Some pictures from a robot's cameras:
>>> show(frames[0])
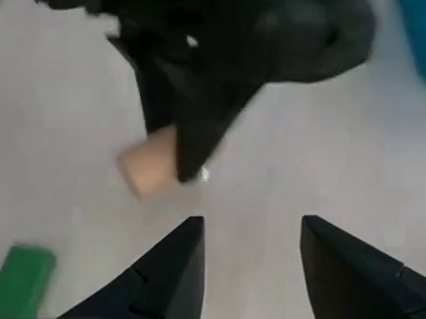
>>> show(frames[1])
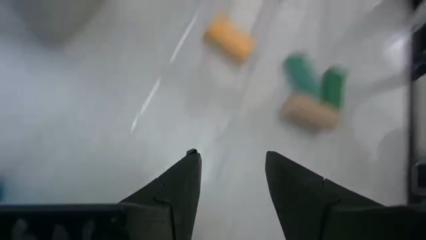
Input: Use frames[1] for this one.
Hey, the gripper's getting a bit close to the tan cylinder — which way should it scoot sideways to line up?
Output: Right.
